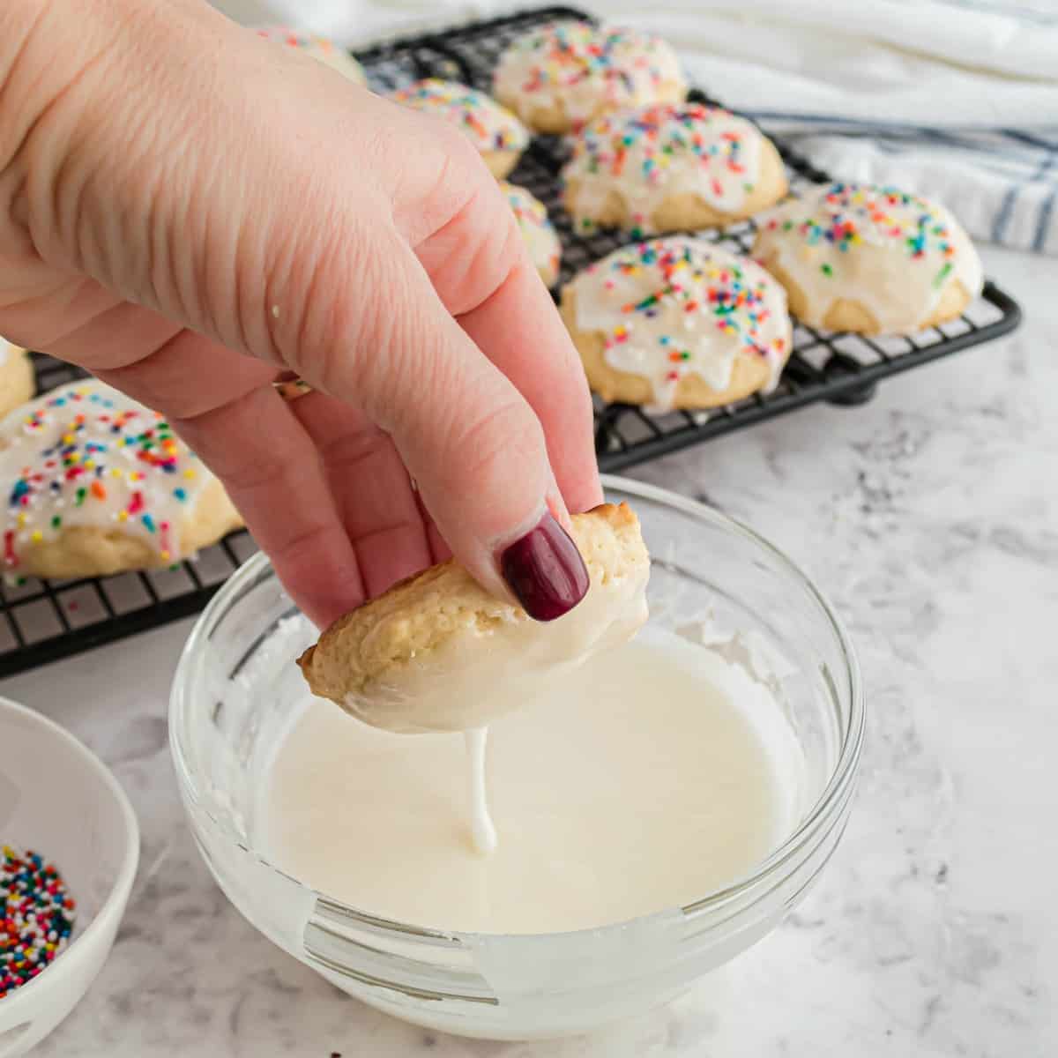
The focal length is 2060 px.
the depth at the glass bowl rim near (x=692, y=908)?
Around 14.0 in.

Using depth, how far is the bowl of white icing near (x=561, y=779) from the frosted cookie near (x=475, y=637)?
Around 2.9 in.

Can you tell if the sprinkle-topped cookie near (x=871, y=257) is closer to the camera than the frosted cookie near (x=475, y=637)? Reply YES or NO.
NO.

